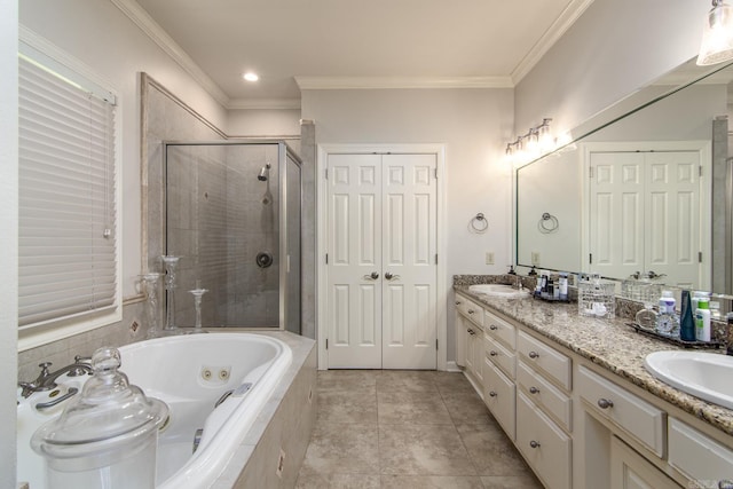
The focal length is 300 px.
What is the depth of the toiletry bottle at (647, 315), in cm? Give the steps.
Edge pixels: (646, 303), (646, 329)
Physical size ≈ 11.6 cm
Size in the image = 329 - 303 = 26 px
Depth = focal length · physical size / size in the image = 300 · 11.6 / 26 = 133.8 cm
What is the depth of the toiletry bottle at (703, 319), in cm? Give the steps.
Edge pixels: (702, 296), (704, 342)
Physical size ≈ 16.8 cm
Size in the image = √((704 - 702)² + (342 - 296)²) = 46 px
Depth = focal length · physical size / size in the image = 300 · 16.8 / 46 = 109.6 cm
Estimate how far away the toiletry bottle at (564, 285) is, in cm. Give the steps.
Edge pixels: (563, 273), (563, 300)
Physical size ≈ 17.6 cm
Size in the image = 300 - 273 = 27 px
Depth = focal length · physical size / size in the image = 300 · 17.6 / 27 = 195.6 cm
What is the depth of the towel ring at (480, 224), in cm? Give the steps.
Edge pixels: (479, 212), (479, 234)
Physical size ≈ 21.2 cm
Size in the image = 234 - 212 = 22 px
Depth = focal length · physical size / size in the image = 300 · 21.2 / 22 = 289.1 cm
